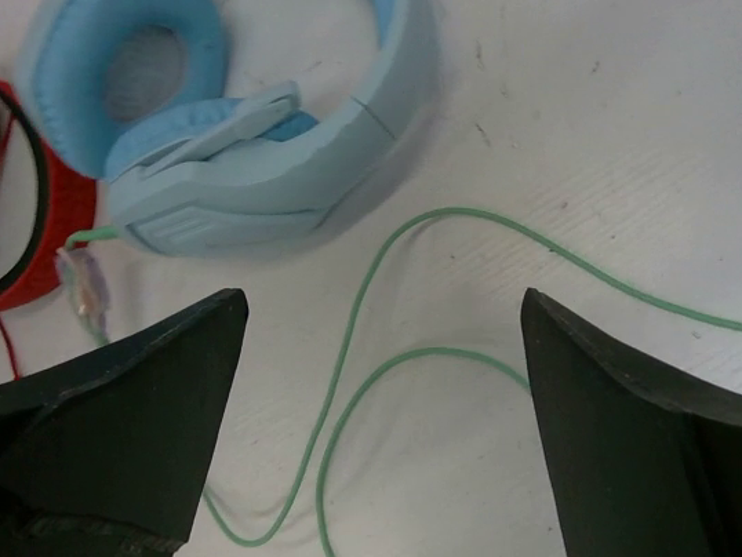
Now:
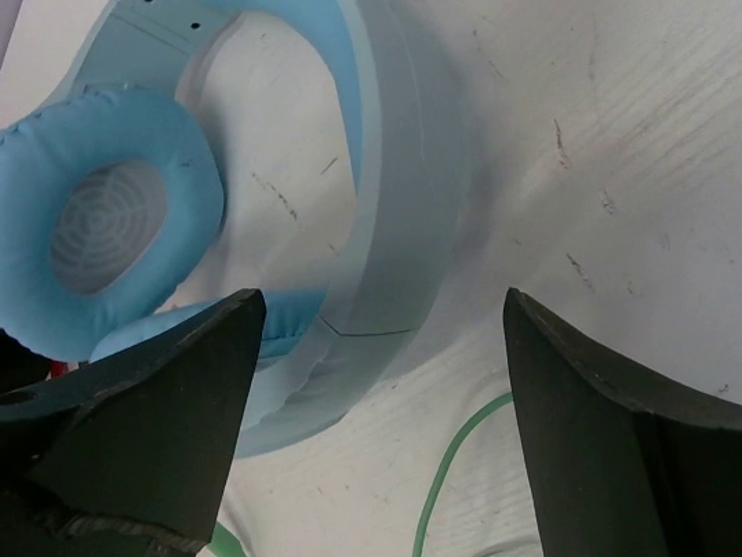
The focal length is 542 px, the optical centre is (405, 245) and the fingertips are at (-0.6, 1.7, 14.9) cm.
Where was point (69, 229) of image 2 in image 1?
[113, 67]
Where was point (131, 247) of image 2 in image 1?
[147, 103]
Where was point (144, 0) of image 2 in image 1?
out of view
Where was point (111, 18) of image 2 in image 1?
out of view
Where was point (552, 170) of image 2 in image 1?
[473, 71]
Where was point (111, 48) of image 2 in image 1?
out of view
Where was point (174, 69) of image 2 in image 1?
out of view
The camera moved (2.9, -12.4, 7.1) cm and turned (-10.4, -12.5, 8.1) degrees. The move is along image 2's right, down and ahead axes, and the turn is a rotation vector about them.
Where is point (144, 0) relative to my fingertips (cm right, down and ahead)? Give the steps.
Match in image 1: out of view, so can't triangulate
Estimated depth ≈ 21.7 cm
Right of the camera ≈ -10.6 cm
Down from the camera ≈ -9.9 cm
From the fingertips = (right, down, depth) - fingertips = (-10.6, -9.9, 21.7) - (-0.6, 1.7, 14.9) = (-10.0, -11.6, 6.8) cm
Between the fingers? no
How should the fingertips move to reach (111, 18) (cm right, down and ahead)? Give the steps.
Match in image 1: out of view, so can't triangulate
Estimated depth ≈ 21.8 cm
Right of the camera ≈ -12.0 cm
Down from the camera ≈ -9.3 cm
From the fingertips = (right, down, depth) - fingertips = (-12.0, -9.3, 21.8) - (-0.6, 1.7, 14.9) = (-11.4, -11.0, 6.9) cm
Between the fingers? no
